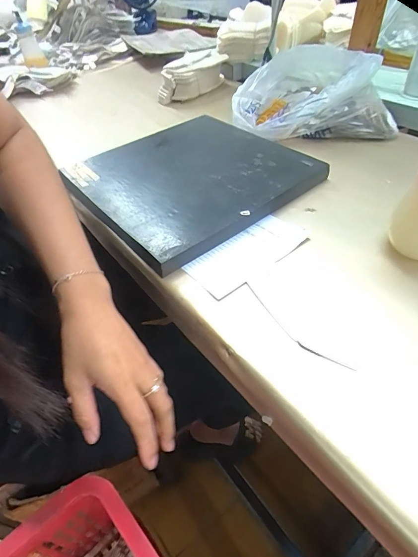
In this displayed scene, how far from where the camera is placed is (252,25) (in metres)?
0.82

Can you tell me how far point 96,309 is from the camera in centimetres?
30.8

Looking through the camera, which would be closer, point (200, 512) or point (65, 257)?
point (65, 257)

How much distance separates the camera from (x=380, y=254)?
392 mm

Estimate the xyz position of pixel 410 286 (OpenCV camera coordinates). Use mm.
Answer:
(220, 9, 367)

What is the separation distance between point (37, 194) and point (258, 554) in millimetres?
880

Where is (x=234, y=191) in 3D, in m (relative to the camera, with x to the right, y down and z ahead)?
(0.035, -0.120, 0.465)

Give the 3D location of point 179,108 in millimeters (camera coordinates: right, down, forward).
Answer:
(-65, -381, 753)

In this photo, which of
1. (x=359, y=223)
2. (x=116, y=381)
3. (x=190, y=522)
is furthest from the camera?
(x=190, y=522)

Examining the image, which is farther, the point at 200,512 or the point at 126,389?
the point at 200,512

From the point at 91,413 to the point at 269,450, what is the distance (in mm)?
704

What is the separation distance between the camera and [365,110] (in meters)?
0.56

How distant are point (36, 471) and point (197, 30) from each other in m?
1.31

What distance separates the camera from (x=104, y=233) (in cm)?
47.6

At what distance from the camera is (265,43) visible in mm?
822

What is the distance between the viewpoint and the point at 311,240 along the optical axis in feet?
1.36

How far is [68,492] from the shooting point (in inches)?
15.17

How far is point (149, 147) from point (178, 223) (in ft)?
0.75

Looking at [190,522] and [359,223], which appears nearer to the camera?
[359,223]

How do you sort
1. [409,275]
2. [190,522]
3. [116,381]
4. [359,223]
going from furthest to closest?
1. [190,522]
2. [359,223]
3. [409,275]
4. [116,381]

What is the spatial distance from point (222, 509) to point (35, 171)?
33.34 inches

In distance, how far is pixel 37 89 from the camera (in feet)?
2.85

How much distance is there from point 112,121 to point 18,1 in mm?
1394
